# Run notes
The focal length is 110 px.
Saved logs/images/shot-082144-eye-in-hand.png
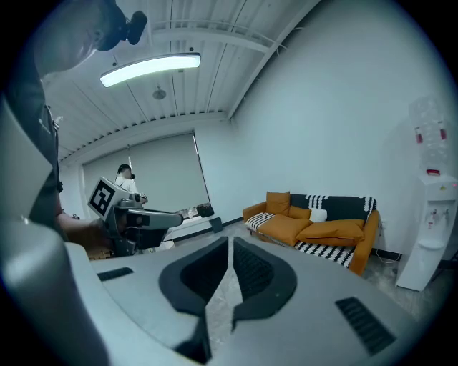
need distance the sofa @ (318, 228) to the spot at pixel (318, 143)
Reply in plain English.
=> As the crow flies, the sofa @ (318, 228) to the spot at pixel (318, 143) is 0.92 metres.
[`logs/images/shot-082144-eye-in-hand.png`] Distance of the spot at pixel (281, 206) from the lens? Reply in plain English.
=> The scene depth at the spot at pixel (281, 206) is 1.46 metres.
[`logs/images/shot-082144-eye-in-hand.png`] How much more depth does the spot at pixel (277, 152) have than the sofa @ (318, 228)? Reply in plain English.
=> Along the optical axis, the spot at pixel (277, 152) is offset behind the sofa @ (318, 228) by 0.90 metres.
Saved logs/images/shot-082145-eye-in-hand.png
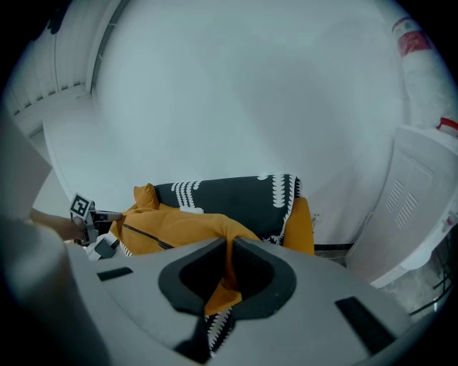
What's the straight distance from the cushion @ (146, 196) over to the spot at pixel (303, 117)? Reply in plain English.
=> From the cushion @ (146, 196) to the spot at pixel (303, 117) it is 1.15 metres.
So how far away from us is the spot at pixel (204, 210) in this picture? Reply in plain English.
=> The distance from the camera to the spot at pixel (204, 210) comes out to 0.62 metres.
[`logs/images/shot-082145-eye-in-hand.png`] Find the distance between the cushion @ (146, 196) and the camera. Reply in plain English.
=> The camera sees the cushion @ (146, 196) at a depth of 0.79 metres.
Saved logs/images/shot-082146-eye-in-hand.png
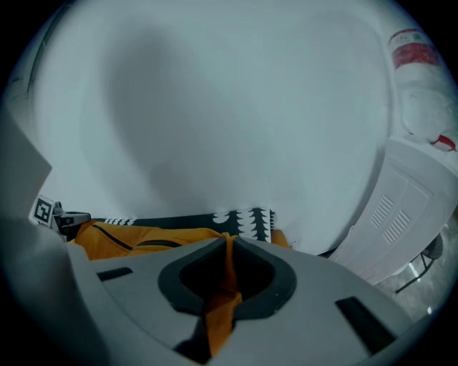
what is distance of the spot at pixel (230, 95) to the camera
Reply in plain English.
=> The depth of the spot at pixel (230, 95) is 0.16 metres.
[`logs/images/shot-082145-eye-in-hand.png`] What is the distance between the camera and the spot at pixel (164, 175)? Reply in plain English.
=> The camera sees the spot at pixel (164, 175) at a depth of 0.79 metres.
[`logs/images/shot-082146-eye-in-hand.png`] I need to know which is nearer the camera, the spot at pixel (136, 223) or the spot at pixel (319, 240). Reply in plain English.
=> Between the spot at pixel (136, 223) and the spot at pixel (319, 240), the one more in the foreground is the spot at pixel (136, 223).
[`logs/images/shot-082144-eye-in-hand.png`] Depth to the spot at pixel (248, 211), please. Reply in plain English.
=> The depth of the spot at pixel (248, 211) is 1.75 metres.
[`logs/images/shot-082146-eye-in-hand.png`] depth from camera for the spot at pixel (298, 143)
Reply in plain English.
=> The depth of the spot at pixel (298, 143) is 0.20 metres.
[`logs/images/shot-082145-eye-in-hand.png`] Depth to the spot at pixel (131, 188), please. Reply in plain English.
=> The spot at pixel (131, 188) sits 1.33 metres from the camera.
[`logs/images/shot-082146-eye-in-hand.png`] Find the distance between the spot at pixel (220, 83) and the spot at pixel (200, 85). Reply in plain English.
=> The distance separating the spot at pixel (220, 83) and the spot at pixel (200, 85) is roughly 0.04 metres.
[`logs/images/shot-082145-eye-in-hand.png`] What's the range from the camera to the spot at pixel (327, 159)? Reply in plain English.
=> From where the picture was taken, the spot at pixel (327, 159) is about 0.31 metres away.
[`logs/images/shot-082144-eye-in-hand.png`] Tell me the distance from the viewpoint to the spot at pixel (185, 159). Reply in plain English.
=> The distance from the camera to the spot at pixel (185, 159) is 2.50 metres.
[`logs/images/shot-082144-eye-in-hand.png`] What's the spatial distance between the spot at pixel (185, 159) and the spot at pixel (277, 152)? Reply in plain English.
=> The spot at pixel (185, 159) and the spot at pixel (277, 152) are 2.07 metres apart.
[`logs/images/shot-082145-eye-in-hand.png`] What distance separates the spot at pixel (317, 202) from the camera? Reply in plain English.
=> The depth of the spot at pixel (317, 202) is 0.41 metres.
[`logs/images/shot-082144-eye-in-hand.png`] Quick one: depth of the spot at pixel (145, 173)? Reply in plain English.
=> The spot at pixel (145, 173) lies at roughly 2.18 metres from the camera.
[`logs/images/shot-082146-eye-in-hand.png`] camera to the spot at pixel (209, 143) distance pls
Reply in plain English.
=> The camera is separated from the spot at pixel (209, 143) by 0.21 metres.
